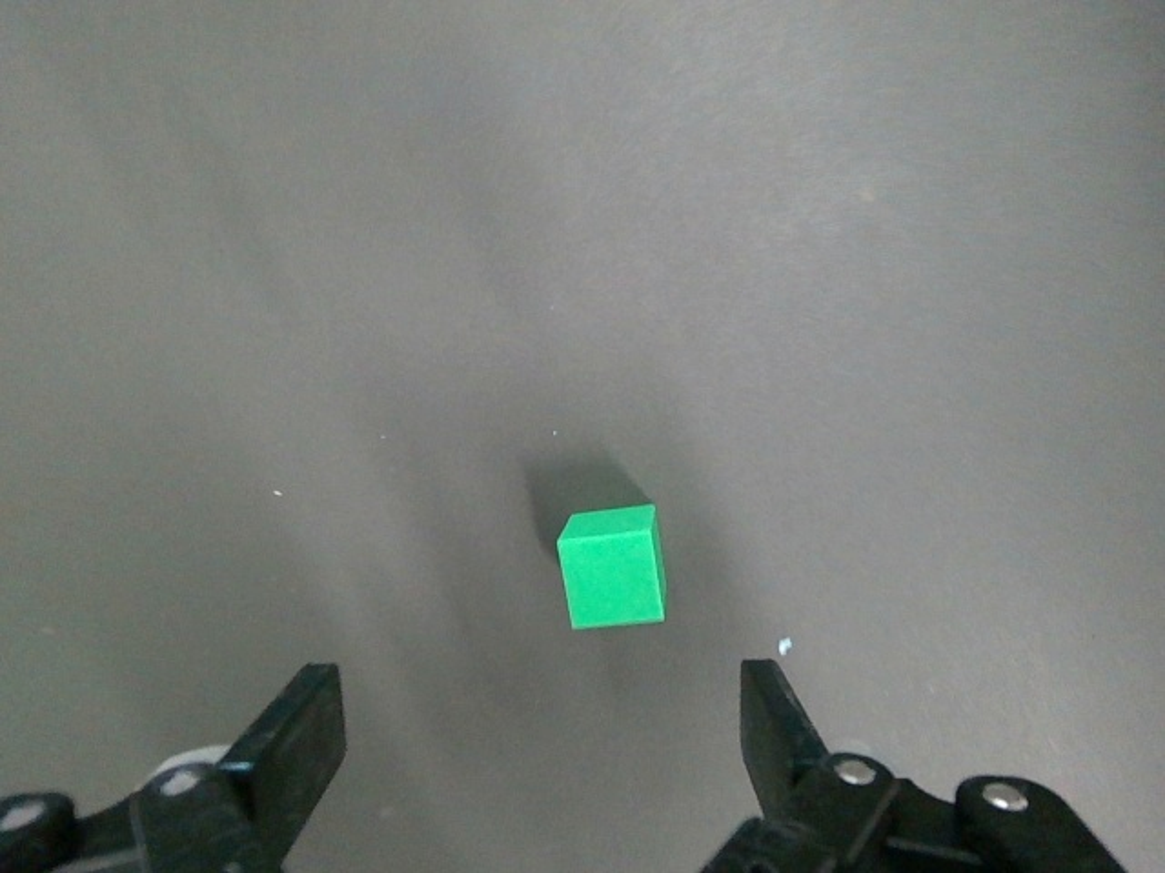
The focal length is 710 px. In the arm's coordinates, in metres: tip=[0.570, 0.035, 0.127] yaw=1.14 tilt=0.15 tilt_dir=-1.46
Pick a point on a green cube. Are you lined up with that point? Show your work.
Green cube: pixel (608, 546)
Going straight down, the gripper lands at: (590, 577)
Error right in the image ~ 0.007 m
Error up in the image ~ 0.011 m
Image right, in the arm's axes = (cos(yaw), sin(yaw)) = (cos(1.14), sin(1.14)) = (0.418, 0.909)
Image up, in the arm's axes = (-sin(yaw), cos(yaw)) = (-0.909, 0.418)
Move = error right * image right + error up * image up = 0.007 * (0.418, 0.909) + 0.011 * (-0.909, 0.418) = (-0.007, 0.011) m
New position = tip + move = (0.570, 0.035) + (-0.007, 0.011) = (0.563, 0.046) m
Distance to move = sqrt((-0.007)**2 + 0.011**2) = 0.013 m
Lined up (within 0.02 m)? 0.013 < 0.02, so yes
